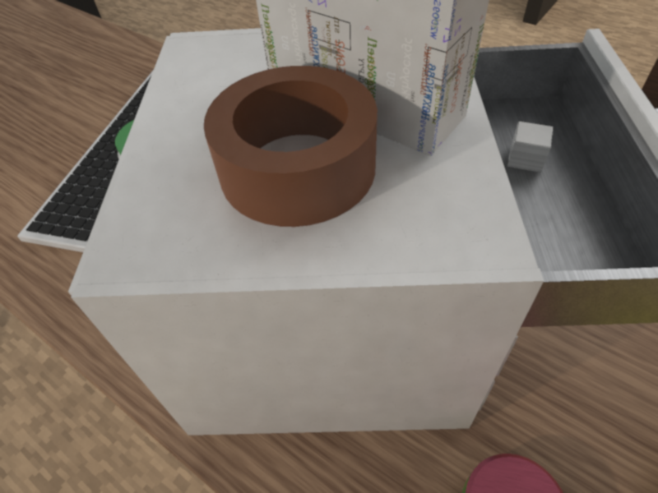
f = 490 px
Could you estimate how far point column 512, row 86 is from the camera, in mm? Roughly is fine. Just the number.
518
Is it the case that the block at column 530, row 146 is closer to the camera than point column 51, row 162?
yes
Check whether point column 33, row 393 lies at a greater depth than point column 541, row 278.
yes
